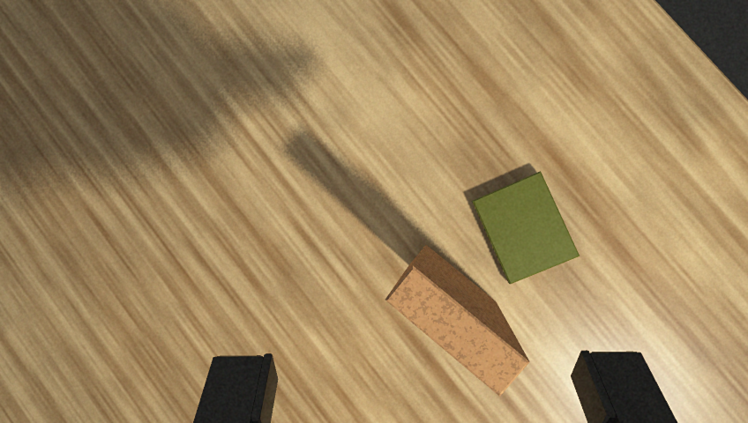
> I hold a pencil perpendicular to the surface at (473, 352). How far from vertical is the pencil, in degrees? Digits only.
0
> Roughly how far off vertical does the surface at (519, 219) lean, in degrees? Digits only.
90
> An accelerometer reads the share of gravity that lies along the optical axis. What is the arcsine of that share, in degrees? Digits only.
81
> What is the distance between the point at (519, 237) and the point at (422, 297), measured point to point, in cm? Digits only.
12
